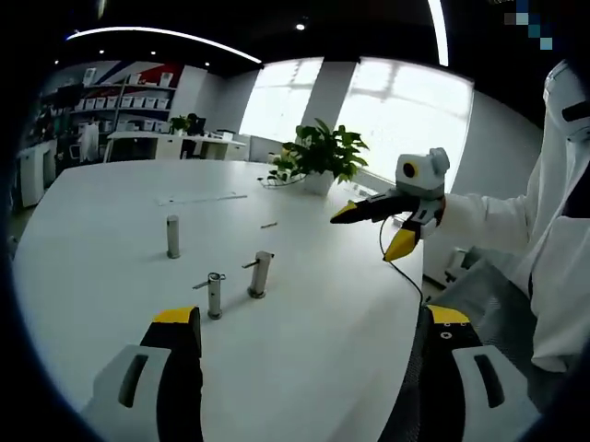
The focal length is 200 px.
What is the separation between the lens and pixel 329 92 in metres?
2.47

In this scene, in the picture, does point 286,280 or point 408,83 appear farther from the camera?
point 408,83

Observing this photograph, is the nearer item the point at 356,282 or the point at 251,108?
the point at 356,282

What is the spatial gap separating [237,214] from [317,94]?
2947mm

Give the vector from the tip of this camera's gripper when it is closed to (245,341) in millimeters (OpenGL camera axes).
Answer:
(-72, -71, -64)

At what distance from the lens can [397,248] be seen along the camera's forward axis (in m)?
0.20

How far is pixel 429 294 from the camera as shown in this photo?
1.69m

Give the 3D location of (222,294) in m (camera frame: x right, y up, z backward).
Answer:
(-0.113, -0.093, -0.230)

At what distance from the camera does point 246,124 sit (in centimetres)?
371.6

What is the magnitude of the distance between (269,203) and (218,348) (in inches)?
19.48

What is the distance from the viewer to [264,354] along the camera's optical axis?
171mm

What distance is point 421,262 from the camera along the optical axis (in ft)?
1.76

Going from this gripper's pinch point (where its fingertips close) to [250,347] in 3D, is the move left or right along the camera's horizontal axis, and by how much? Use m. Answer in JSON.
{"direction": "left", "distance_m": 0.066}

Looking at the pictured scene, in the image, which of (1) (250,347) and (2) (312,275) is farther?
(2) (312,275)

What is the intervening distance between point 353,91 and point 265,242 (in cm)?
282.8

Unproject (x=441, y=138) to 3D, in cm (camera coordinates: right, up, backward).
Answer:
(162.2, 104.3, -178.9)

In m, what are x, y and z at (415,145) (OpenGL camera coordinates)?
(1.328, 0.979, -1.996)

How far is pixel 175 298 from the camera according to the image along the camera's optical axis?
189 millimetres

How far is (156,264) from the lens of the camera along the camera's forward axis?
0.22 meters

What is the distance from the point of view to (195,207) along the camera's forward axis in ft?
1.40

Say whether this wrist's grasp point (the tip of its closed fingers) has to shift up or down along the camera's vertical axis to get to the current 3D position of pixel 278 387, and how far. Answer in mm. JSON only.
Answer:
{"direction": "down", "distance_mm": 101}

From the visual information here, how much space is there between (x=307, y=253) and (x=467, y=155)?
7.877 ft

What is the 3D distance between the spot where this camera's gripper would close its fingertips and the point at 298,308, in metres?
0.15

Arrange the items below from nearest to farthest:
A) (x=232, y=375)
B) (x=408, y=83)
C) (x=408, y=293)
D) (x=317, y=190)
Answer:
(x=232, y=375) < (x=408, y=293) < (x=317, y=190) < (x=408, y=83)

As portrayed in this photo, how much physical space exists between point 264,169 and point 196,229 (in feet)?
2.87

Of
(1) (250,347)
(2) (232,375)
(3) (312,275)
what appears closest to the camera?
(2) (232,375)

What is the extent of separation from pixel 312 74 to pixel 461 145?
263.7 centimetres
